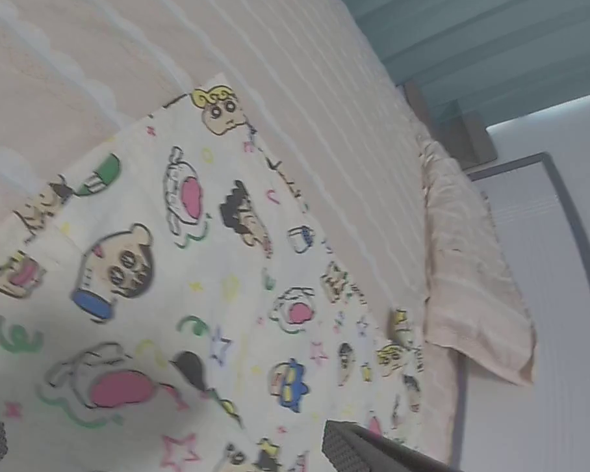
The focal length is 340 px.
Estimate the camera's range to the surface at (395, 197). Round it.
~68 centimeters
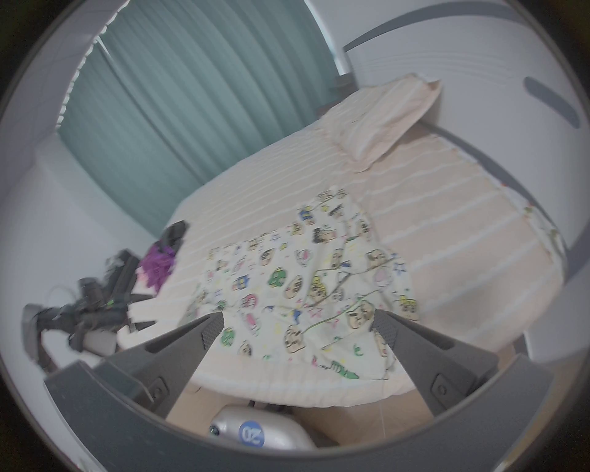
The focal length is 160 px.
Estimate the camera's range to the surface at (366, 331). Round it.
~20 centimeters
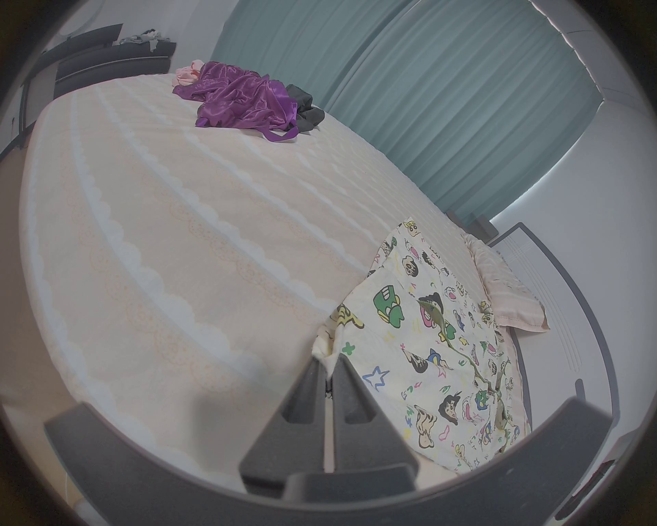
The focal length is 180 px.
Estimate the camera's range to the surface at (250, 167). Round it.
~21 centimeters
